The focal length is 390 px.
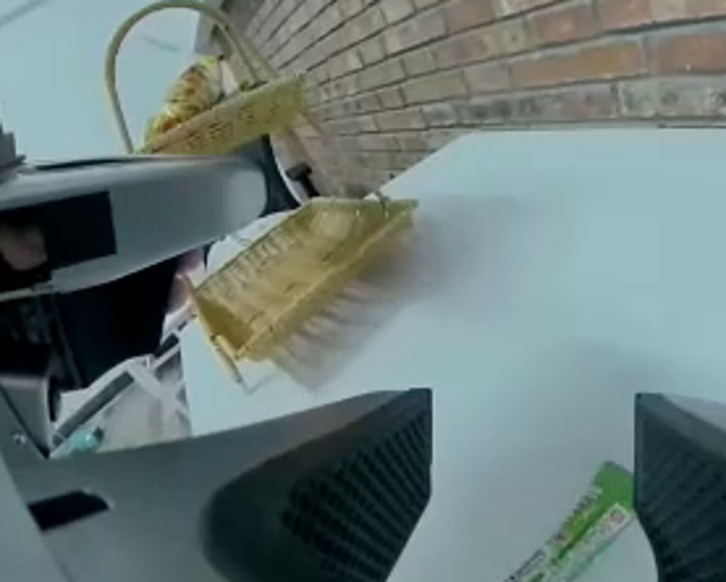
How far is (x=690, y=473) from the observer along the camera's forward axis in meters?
0.065

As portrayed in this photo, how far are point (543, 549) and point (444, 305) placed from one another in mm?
212

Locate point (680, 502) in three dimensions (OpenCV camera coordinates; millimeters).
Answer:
(67, 54, 70)

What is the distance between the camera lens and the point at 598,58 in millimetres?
384

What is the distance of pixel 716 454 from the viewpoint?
56 mm

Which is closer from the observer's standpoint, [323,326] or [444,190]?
[323,326]

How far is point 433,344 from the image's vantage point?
12.34 inches

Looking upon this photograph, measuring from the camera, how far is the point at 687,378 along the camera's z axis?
0.169m

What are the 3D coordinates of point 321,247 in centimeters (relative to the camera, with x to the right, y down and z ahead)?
(-5.4, -5.4, 53.4)

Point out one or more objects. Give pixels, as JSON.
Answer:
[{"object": "thin green packet", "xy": [535, 578]}]

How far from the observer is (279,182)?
5.493 feet

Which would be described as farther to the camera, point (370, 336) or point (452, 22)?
point (452, 22)

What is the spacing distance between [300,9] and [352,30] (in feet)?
0.971

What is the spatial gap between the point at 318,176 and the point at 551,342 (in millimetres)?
1718

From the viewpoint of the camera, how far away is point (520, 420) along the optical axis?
0.726 feet

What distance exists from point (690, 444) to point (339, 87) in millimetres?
1211

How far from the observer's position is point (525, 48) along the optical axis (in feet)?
1.563

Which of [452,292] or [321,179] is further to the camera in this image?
[321,179]
